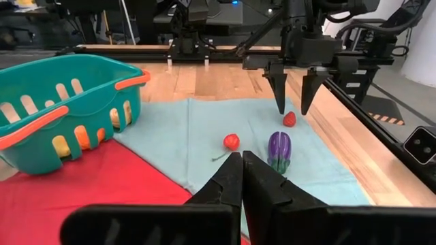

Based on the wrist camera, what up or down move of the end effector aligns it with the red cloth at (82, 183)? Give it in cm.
Down by 10.8 cm.

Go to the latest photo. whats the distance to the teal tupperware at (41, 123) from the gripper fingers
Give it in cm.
~23.9 cm.

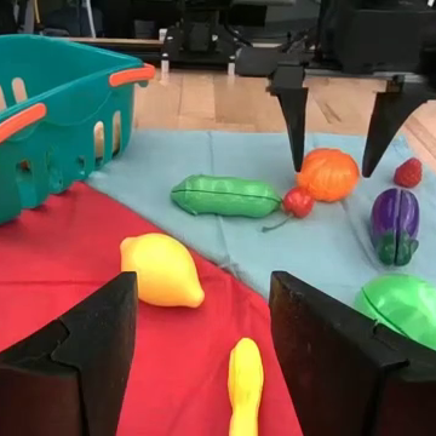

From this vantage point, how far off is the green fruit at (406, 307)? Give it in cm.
~20.5 cm.

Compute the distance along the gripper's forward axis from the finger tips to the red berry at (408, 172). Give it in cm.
~26.0 cm.

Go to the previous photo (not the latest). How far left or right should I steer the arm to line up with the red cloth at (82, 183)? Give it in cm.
Left by 18.4 cm.

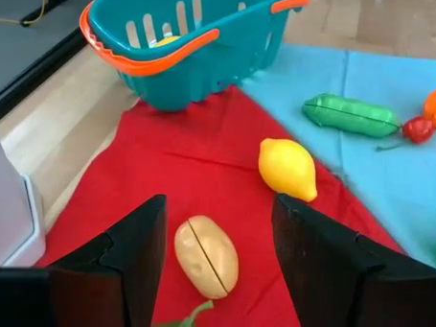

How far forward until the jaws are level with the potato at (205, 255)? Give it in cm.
~6.8 cm.

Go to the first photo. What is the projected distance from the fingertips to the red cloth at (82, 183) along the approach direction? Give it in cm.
~13.5 cm.

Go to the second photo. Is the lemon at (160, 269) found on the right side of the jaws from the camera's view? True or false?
False.

